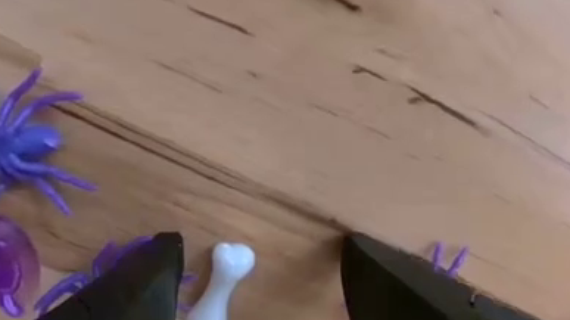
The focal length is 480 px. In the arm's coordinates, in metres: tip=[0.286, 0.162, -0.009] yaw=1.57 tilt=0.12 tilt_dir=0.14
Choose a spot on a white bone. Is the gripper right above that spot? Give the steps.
White bone: pixel (221, 288)
Going straight down, the gripper lands at: (265, 251)
Gap right in the image ≈ -0.010 m
Gap up in the image ≈ -0.009 m
Image right, in the arm's axes = (cos(yaw), sin(yaw)) = (cos(1.57), sin(1.57)) = (0.001, 1.000)
Image up, in the arm's axes = (-sin(yaw), cos(yaw)) = (-1.000, 0.001)
Move = gap right × image right + gap up × image up = -0.010 × (0.001, 1.000) + (-0.009) × (-1.000, 0.001) = (0.009, -0.010) m
New position = tip + move = (0.286, 0.162) + (0.009, -0.010) = (0.295, 0.152) m
Length of the move = √(0.009² + (-0.010)²) = 0.013 m
Lined up (within 0.02 m)? 0.013 < 0.02, so yes
